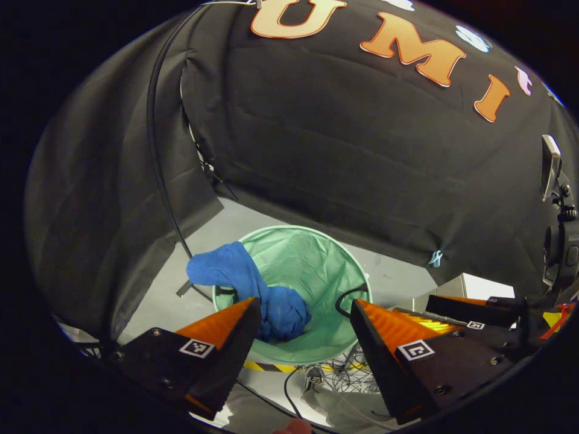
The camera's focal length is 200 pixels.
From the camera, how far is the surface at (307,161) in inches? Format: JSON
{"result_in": 28.6}

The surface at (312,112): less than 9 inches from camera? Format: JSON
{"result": false}

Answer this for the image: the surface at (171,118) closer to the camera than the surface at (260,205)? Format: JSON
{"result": true}

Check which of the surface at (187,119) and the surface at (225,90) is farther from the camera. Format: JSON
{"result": "surface at (187,119)"}

